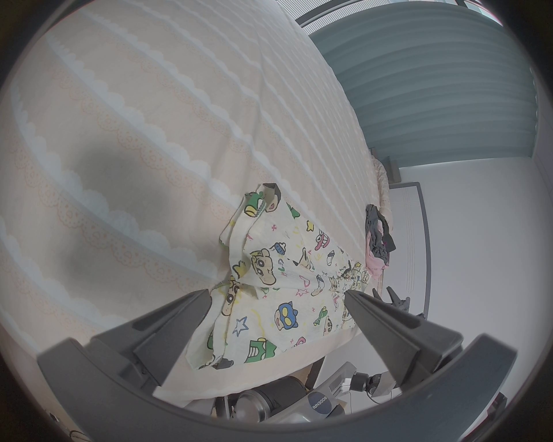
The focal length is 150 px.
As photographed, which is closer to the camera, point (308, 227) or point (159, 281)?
point (159, 281)

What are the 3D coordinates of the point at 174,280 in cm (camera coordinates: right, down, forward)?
(-8.6, 5.0, 10.6)

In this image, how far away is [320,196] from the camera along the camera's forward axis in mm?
316

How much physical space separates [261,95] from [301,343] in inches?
16.66

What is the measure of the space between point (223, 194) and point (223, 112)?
0.347 feet

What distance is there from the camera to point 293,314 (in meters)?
0.196

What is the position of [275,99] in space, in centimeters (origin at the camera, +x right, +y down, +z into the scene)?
(-0.2, -22.6, 22.9)

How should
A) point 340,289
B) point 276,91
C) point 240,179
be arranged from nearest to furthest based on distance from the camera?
point 240,179 < point 276,91 < point 340,289

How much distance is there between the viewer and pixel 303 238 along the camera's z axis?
0.254 meters

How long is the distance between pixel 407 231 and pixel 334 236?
4.671 ft

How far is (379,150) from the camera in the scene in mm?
1434

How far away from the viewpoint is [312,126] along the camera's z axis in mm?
327

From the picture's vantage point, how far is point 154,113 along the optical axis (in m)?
0.097

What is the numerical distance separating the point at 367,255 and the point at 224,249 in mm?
702

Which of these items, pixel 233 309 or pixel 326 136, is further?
pixel 326 136

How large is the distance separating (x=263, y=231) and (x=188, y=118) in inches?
5.93

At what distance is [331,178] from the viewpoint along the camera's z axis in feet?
1.223

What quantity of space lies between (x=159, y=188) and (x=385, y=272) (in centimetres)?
163.2

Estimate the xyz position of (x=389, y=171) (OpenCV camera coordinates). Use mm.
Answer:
(1390, -605, 1503)

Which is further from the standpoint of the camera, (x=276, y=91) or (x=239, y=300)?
(x=276, y=91)

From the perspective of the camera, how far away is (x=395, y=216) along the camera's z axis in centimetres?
130.7

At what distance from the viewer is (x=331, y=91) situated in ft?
1.707

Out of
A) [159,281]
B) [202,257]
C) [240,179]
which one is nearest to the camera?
[159,281]
